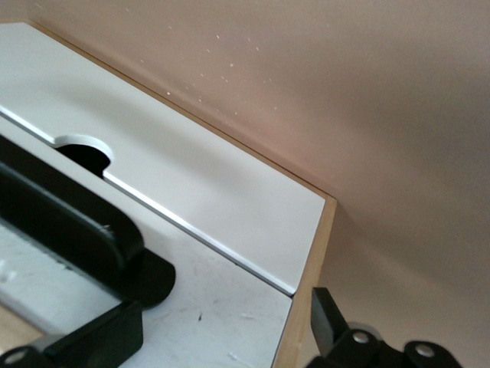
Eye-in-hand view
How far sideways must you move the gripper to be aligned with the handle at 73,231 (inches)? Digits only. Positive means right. -3
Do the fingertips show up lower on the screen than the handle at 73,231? yes
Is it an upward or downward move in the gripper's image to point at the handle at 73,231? up
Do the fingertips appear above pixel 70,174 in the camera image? no
